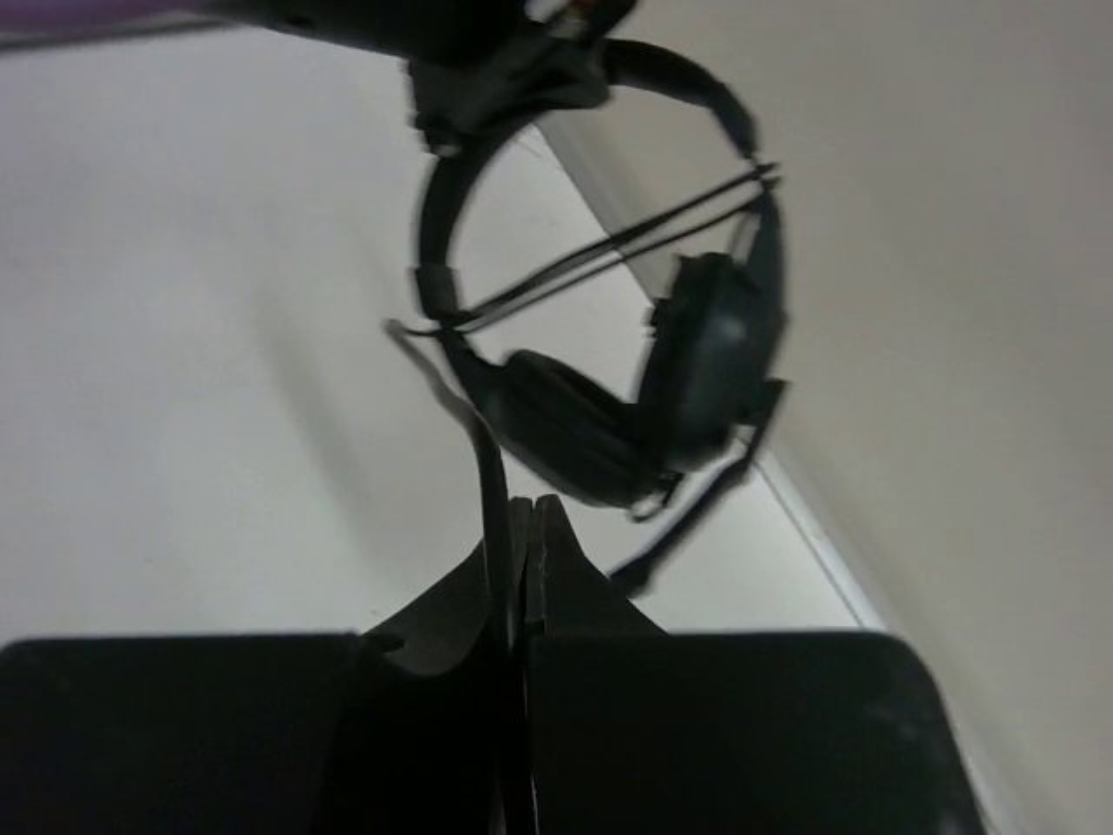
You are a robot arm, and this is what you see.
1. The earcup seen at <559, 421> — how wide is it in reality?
~0.047 metres
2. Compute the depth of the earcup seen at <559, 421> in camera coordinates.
~0.293 metres
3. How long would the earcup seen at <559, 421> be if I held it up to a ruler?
~0.081 metres
